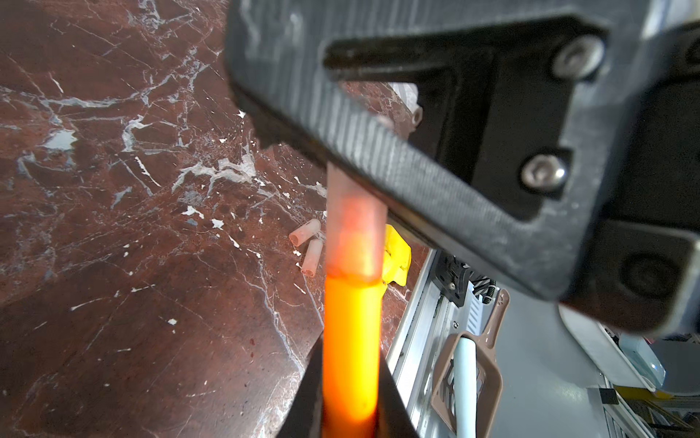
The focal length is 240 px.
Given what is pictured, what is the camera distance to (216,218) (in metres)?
0.233

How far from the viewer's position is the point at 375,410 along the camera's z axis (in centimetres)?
6.8

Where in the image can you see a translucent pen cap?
(356, 234)

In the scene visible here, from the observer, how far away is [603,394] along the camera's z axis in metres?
0.521

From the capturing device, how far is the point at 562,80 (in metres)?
0.050

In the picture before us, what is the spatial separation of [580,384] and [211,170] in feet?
2.444

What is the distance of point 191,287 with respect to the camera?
199mm

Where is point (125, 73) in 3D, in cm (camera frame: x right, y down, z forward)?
(-21.9, -13.2, 24.0)

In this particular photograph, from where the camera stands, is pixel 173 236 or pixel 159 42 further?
pixel 159 42

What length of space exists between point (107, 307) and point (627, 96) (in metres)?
0.263

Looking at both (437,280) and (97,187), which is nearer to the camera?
(97,187)

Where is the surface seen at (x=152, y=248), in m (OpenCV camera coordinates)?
(-0.157, 0.022, 0.195)

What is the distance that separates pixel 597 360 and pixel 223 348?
77.6cm

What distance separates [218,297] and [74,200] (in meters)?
0.122

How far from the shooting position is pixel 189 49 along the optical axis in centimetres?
29.7

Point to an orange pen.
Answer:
(350, 341)

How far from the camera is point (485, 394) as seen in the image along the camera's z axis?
1.007ft

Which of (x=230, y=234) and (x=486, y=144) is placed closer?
(x=486, y=144)

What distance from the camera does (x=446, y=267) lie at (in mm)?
384
